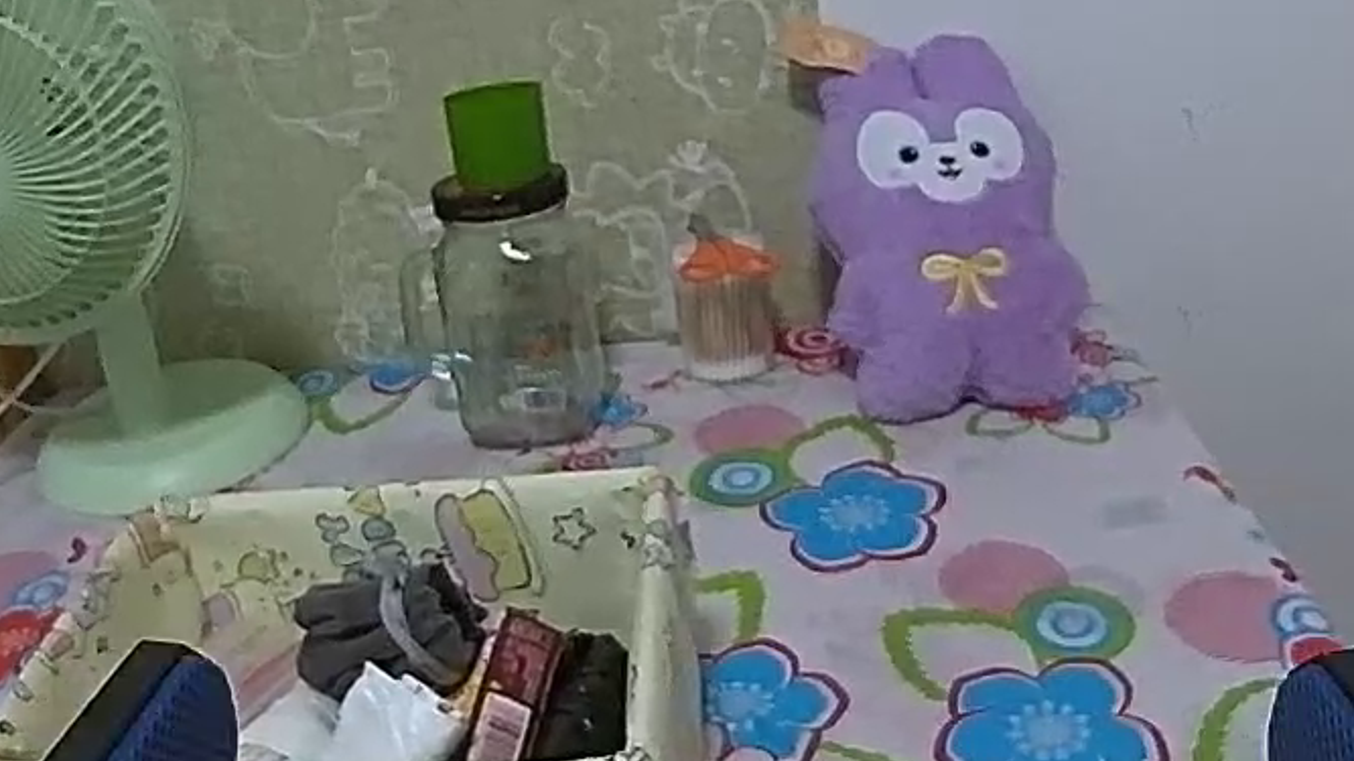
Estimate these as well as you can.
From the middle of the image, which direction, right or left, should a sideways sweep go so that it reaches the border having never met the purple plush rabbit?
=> Left.
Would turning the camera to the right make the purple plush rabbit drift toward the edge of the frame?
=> No.
